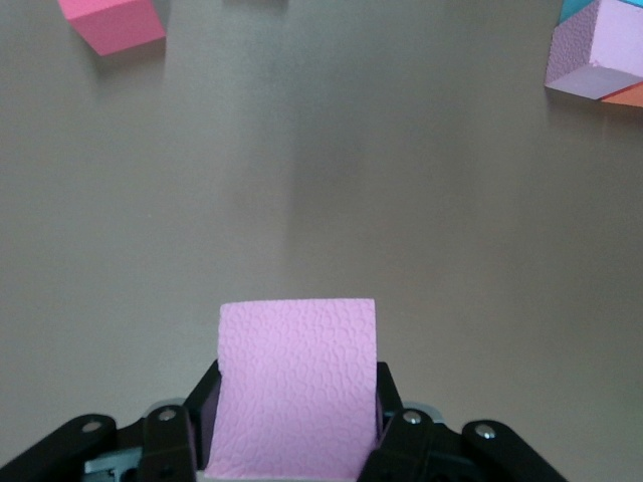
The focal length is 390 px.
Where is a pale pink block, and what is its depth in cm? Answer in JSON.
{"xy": [297, 360], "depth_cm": 13.8}
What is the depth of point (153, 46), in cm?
34.8
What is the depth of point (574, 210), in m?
0.418
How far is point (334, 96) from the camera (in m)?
0.373
